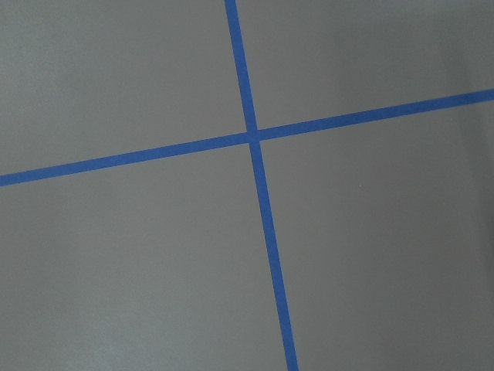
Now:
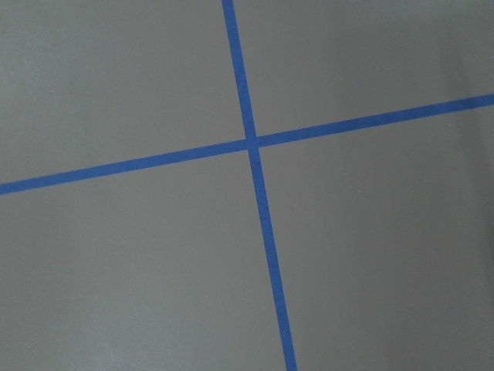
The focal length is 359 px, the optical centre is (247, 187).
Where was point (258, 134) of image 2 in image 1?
[259, 128]
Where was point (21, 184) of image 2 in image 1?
[21, 176]
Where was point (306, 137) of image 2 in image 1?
[307, 131]
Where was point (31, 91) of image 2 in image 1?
[30, 83]
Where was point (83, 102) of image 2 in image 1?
[83, 94]
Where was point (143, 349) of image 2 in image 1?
[143, 343]
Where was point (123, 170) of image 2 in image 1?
[124, 163]
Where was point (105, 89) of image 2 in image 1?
[105, 81]
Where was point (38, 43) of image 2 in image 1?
[38, 34]
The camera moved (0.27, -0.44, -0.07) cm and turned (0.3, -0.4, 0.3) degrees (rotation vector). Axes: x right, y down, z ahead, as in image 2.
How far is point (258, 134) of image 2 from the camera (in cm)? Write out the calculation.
Match in image 1: (259, 128)
Lens distortion: small
With the camera's turn undone = (259, 128) rotated by (-0.3, 0.4, -0.3) degrees = (261, 130)
Parallax in y = 130 - 134 = -4 px, too small to triangulate
Estimated depth ≈ 32.9 cm
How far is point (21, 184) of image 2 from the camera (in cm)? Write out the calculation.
Match in image 1: (21, 176)
Lens distortion: small
With the camera's turn undone = (21, 176) rotated by (-0.3, 0.4, -0.3) degrees = (24, 179)
Parallax in y = 179 - 184 = -5 px, too small to triangulate
Estimated depth ≈ 33.8 cm
